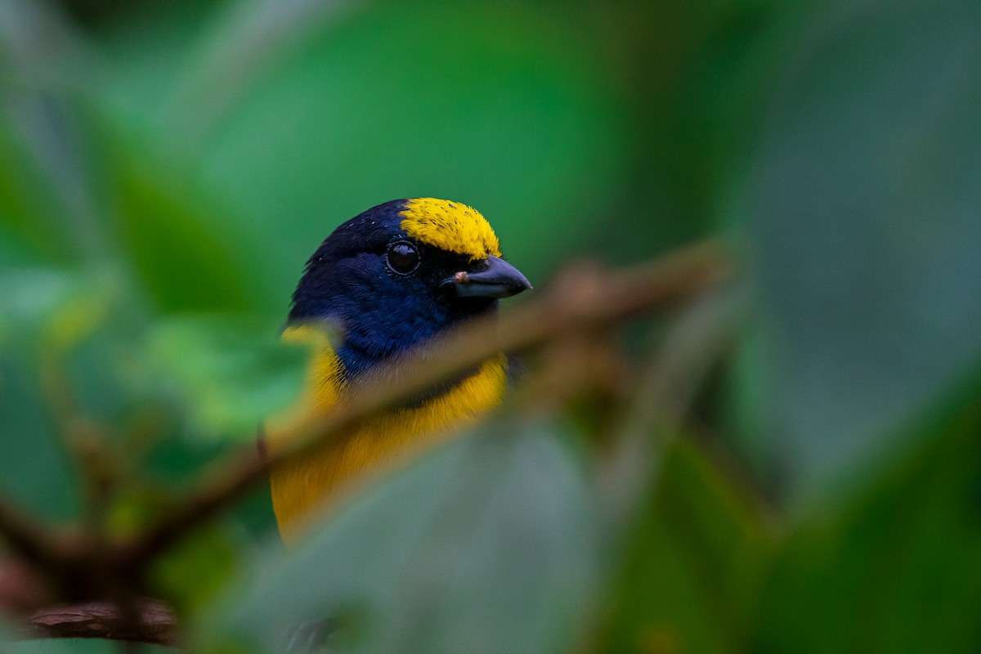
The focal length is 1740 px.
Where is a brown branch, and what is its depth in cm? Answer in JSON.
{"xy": [445, 360], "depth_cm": 15.7}
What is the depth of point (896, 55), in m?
0.143
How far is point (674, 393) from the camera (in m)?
0.178
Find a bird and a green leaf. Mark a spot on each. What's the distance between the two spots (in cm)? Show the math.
Bird: at (376, 328), depth ≈ 19.8 cm
Green leaf: at (227, 369), depth ≈ 15.4 cm
Difference in the image plane ≈ 1.1 cm
Depth difference = 19.8 − 15.4 = 4.4 cm
Distance = √(difference in the image plane² + depth difference²) = √(1.1² + 4.4²) = 4.5 cm
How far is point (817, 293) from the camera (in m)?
0.131
